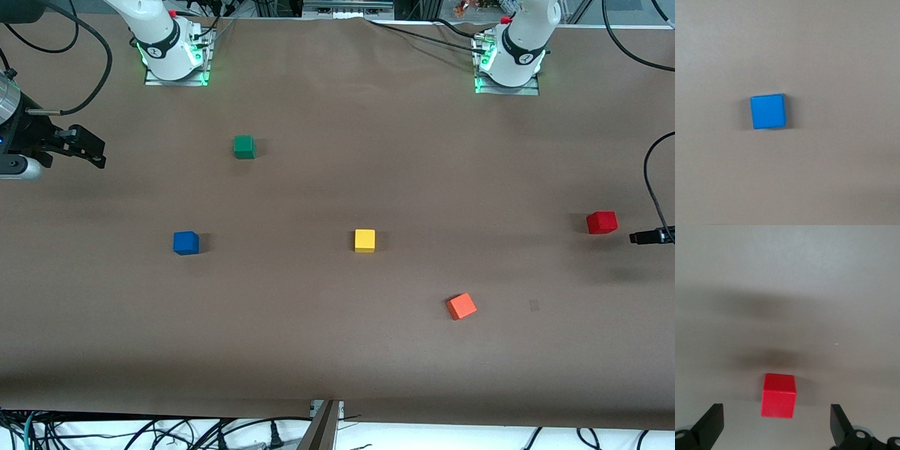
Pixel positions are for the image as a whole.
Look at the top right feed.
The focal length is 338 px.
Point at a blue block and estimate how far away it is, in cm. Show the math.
Pixel: (767, 110)
Edge pixels: (750, 113), (786, 110)
Size in pixels = √((786 − 750)² + (113 − 110)²) = 36 px
Physical size ≈ 5.5 cm
Depth = focal length × physical size ÷ size in pixels = 338 × 5.5 ÷ 36 = 51.6 cm
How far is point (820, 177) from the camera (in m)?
0.583
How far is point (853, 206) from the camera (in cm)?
59.1
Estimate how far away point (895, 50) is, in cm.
54.7
